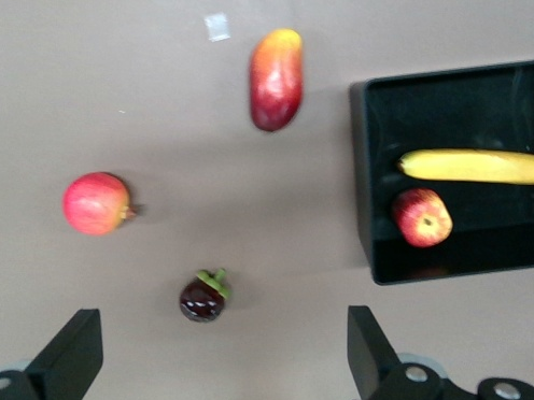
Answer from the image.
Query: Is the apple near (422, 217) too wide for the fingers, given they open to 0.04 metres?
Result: Yes
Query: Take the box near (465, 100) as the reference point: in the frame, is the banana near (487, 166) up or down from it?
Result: down
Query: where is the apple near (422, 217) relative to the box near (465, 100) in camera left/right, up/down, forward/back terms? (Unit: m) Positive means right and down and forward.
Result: (-0.07, 0.15, -0.03)
